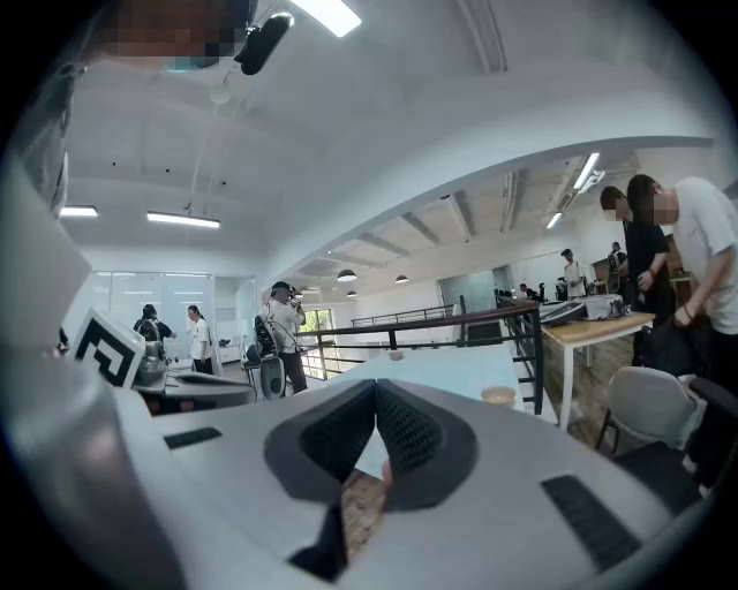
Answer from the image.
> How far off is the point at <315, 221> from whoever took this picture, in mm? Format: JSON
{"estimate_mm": 2422}
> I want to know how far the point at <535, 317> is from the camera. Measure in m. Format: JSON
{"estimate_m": 1.000}
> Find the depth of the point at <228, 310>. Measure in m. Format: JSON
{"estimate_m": 3.198}
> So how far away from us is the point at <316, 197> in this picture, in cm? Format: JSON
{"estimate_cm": 242.8}
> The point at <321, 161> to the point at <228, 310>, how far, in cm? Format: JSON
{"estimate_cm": 357.3}
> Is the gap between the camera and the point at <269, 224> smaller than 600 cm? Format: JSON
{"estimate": true}
